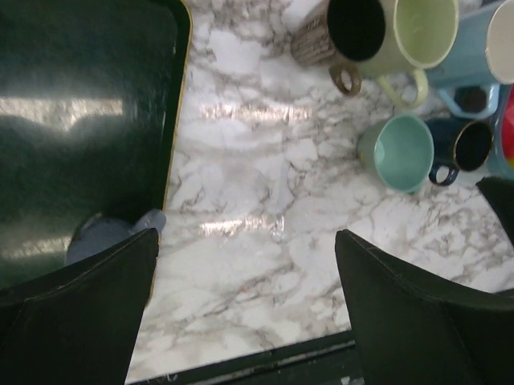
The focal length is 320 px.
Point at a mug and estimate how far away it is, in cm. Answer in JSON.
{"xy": [458, 136], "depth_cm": 36.0}
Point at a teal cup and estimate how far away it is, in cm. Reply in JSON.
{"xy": [395, 148], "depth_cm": 40.7}
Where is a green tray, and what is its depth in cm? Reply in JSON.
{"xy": [91, 68], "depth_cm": 27.5}
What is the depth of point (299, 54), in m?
0.329
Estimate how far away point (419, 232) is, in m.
0.483
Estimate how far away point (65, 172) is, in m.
0.282
